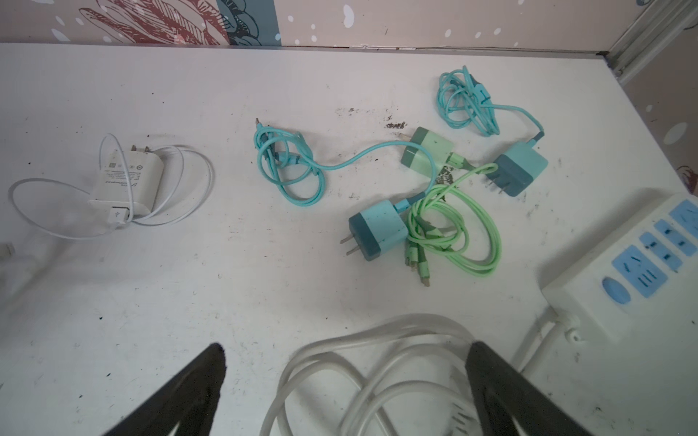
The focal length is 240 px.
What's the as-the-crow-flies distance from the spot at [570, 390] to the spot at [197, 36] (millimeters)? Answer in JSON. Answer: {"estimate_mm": 635}
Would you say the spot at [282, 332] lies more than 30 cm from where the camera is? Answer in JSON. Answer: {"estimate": false}
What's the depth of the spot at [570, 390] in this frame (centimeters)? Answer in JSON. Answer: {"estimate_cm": 20.1}
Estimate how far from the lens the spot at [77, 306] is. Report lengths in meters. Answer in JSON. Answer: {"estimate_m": 0.221}
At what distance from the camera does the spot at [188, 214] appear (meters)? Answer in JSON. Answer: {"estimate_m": 0.261}
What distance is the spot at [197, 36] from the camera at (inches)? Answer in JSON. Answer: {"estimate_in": 16.1}
